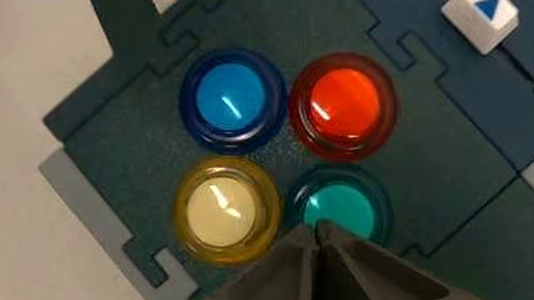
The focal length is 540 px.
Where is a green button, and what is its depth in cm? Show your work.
Pixel: (337, 204)
Edge pixels: (308, 199), (376, 216)
Span in the image = √((376 - 308)² + (216 - 199)²) = 70 px
Physical span ≈ 2.0 cm
Depth = focal length × physical span / span in the image = 540 × 2.0 / 70 = 15.4 cm
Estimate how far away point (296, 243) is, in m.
0.119
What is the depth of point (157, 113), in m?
0.167
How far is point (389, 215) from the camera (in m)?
0.160
